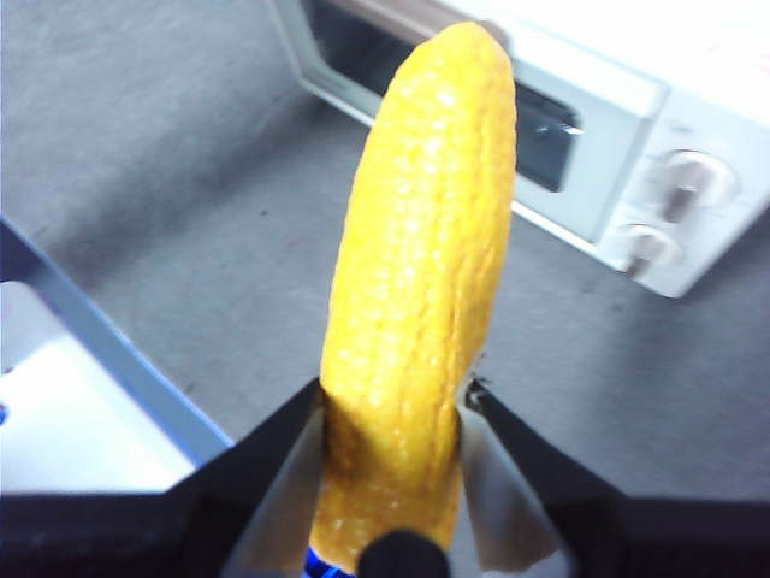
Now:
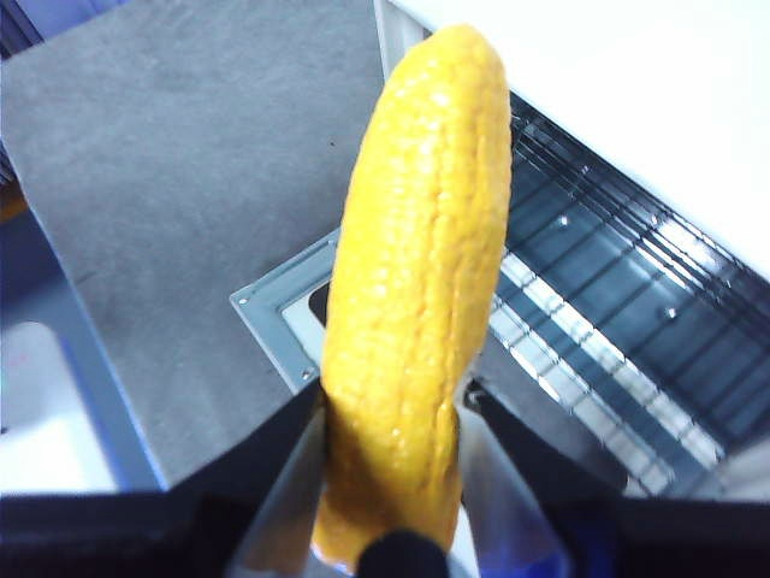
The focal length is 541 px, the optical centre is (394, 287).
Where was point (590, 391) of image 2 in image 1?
hidden
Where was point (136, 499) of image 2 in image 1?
on the gripper
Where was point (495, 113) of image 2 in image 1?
moved
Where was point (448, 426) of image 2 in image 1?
moved
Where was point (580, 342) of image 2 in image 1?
hidden
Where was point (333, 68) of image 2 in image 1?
out of view
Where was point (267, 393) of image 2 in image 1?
[227, 283]
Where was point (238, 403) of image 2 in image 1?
[205, 298]
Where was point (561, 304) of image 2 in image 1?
hidden
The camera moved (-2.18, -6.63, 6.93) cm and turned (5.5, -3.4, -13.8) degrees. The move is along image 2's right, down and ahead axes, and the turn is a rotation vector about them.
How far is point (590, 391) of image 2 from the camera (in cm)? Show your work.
Same point in image 1: hidden, so can't triangulate
Depth by eye: about 37.7 cm
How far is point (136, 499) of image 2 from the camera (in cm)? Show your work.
Same point in image 1: it moves with the camera, so can't triangulate
Depth by eye: about 5.7 cm
